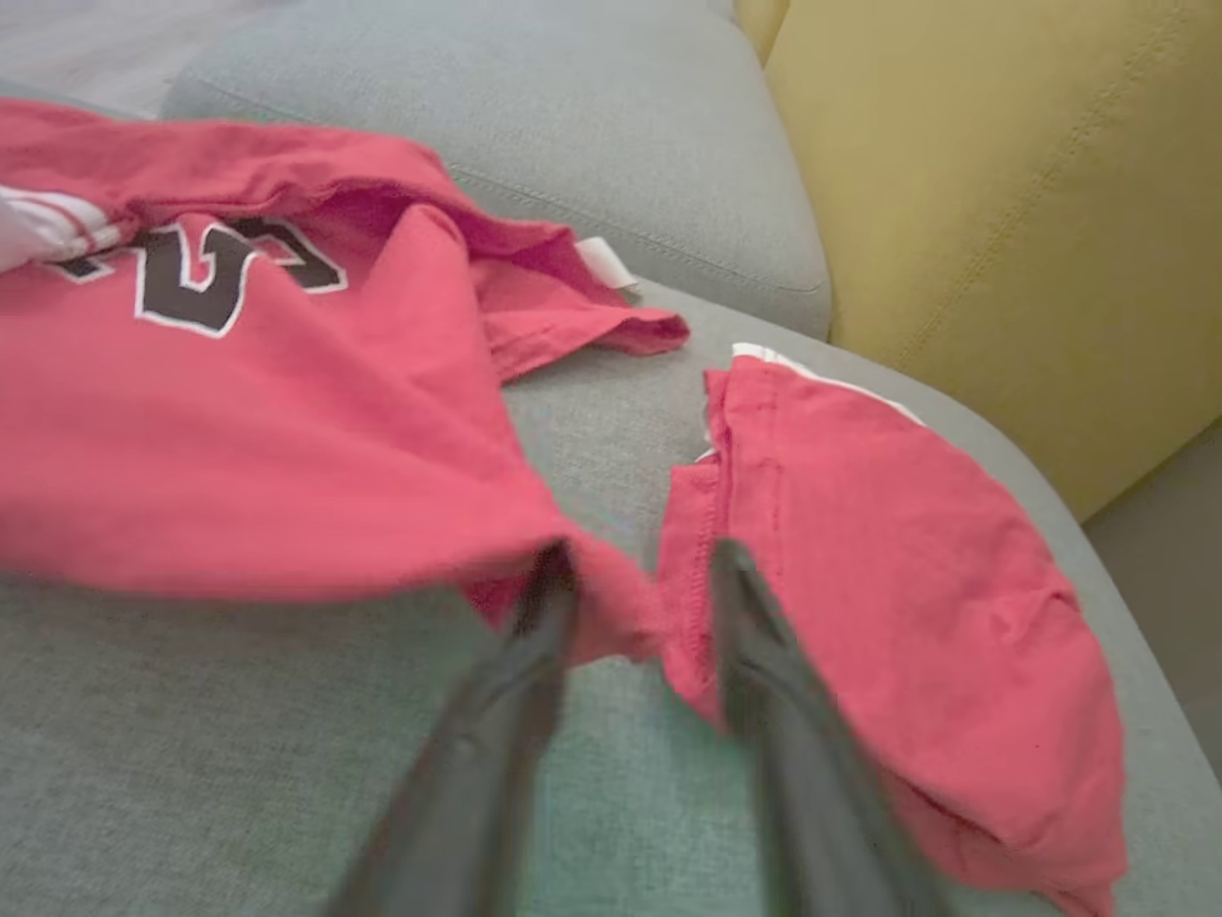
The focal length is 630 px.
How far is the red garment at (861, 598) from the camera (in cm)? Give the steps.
Actual size ≈ 16.4 cm
Edge pixels: (672, 474), (1123, 771)
Size in pixels = √((1123 - 672)² + (771 - 474)²) = 540 px
Distance from the camera = focal length · actual size / size in pixels = 630 · 16.4 / 540 = 19.1 cm
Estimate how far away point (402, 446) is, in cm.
16.9
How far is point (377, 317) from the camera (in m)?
0.210
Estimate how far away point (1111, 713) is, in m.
0.197
